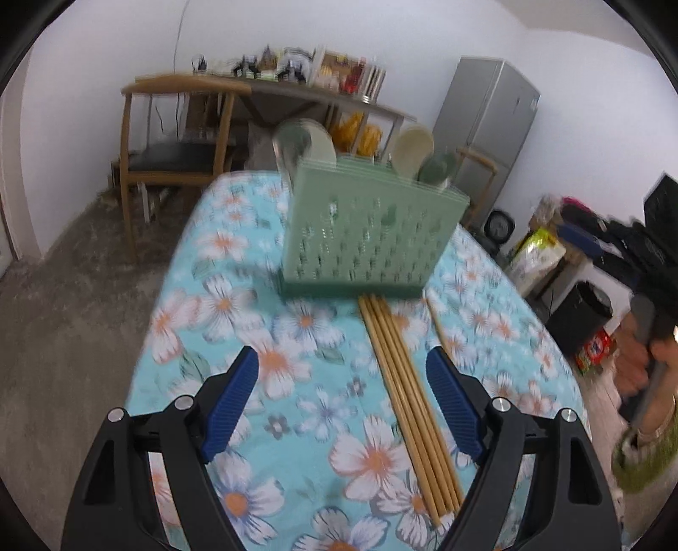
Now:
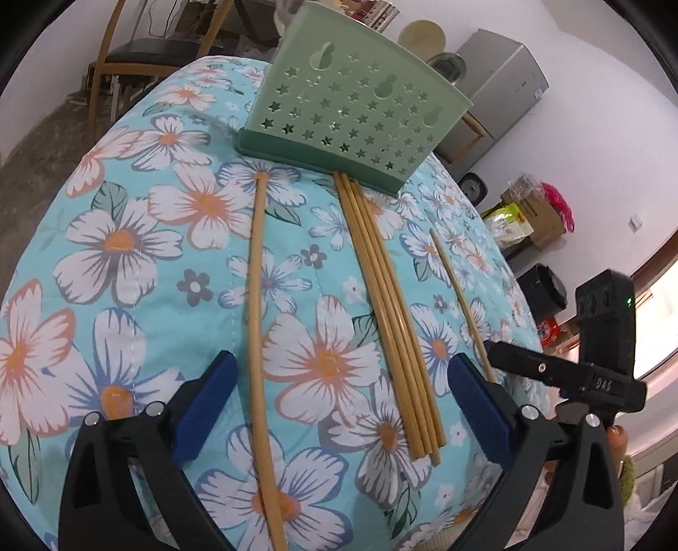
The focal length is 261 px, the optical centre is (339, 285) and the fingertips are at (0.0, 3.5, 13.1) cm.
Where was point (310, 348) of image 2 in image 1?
[364, 452]
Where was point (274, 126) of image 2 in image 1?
[306, 273]
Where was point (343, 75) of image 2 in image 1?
[351, 218]
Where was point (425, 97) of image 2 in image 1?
[425, 214]
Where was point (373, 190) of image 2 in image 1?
[399, 300]
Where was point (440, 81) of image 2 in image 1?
[435, 196]
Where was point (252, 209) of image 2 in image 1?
[305, 355]
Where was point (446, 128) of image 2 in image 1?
[450, 232]
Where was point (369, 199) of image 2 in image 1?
[396, 314]
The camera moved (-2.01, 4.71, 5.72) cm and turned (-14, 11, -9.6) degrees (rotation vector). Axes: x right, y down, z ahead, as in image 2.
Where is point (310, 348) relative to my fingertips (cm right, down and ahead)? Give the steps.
Same point in image 1: (364, 452)
Lens distortion: too large to triangulate
Estimated depth ≈ 12.3 cm
Right of the camera = (x - centre x) * depth / focal length = (310 - 339) * 12.3 / 261 = -1.4 cm
Down from the camera = (y - centre y) * depth / focal length = (348 - 285) * 12.3 / 261 = 3.0 cm
From the fingertips = (right, down, depth) - fingertips = (-1.4, 3.0, 12.3) - (0.0, 3.5, 13.1) = (-1.4, -0.5, -0.8) cm
Is that point where the fingertips would close? yes
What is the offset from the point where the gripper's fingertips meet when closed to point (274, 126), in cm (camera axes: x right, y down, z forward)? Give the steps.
Same point in image 1: (306, 273)
Lens distortion: too large to triangulate
Estimated depth ≈ 17.9 cm
Right of the camera ≈ -5.2 cm
Down from the camera ≈ -13.0 cm
From the fingertips = (right, down, depth) - fingertips = (-5.2, -13.0, 17.9) - (0.0, 3.5, 13.1) = (-5.2, -16.5, 4.8) cm
Is that point where the fingertips would close? no
